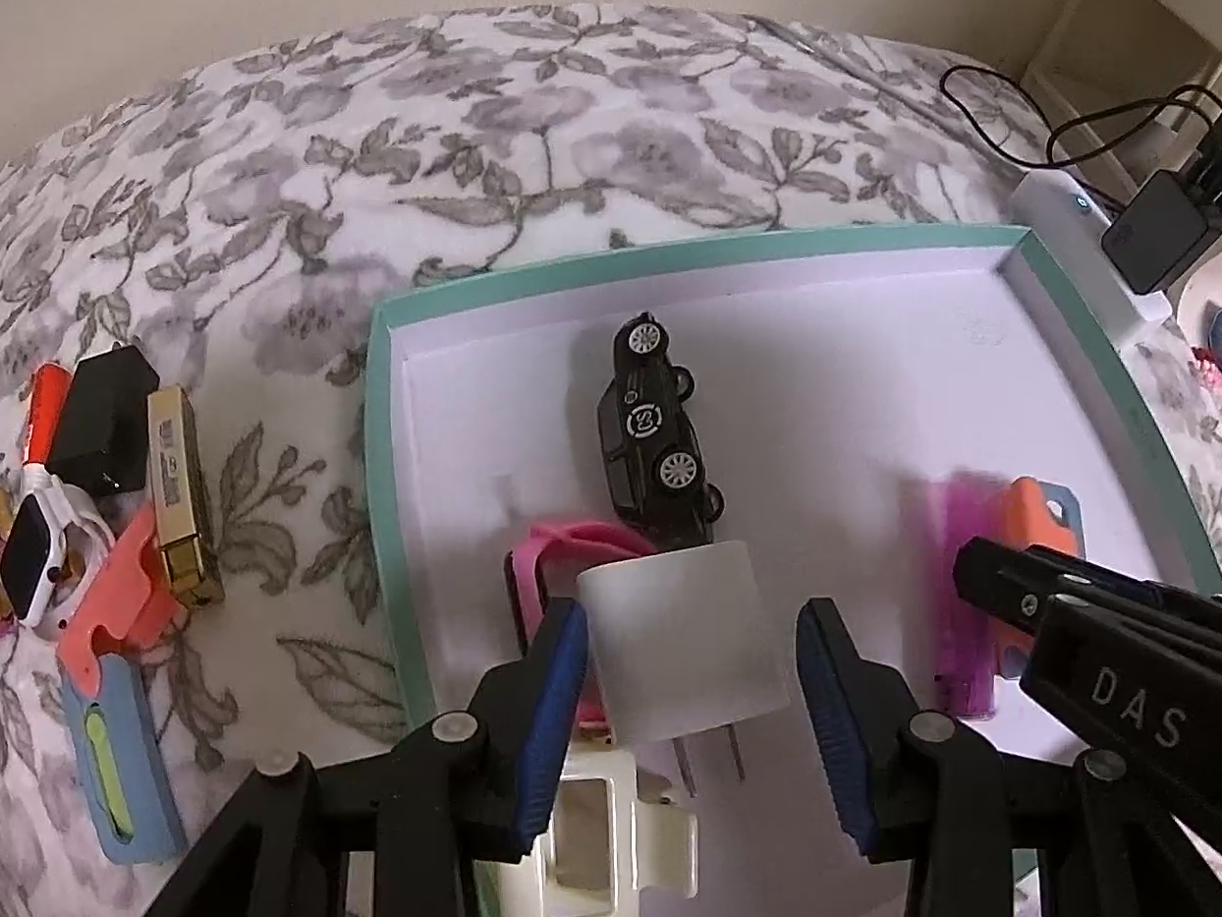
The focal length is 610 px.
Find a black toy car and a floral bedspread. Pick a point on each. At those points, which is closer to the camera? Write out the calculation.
Black toy car: pixel (659, 487), depth ≈ 15.8 cm
Floral bedspread: pixel (228, 221), depth ≈ 21.4 cm
Depths: 15.8 < 21.4
Closer: black toy car
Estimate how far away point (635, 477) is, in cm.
16.3
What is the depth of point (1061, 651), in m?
0.085
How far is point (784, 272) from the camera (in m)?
0.229
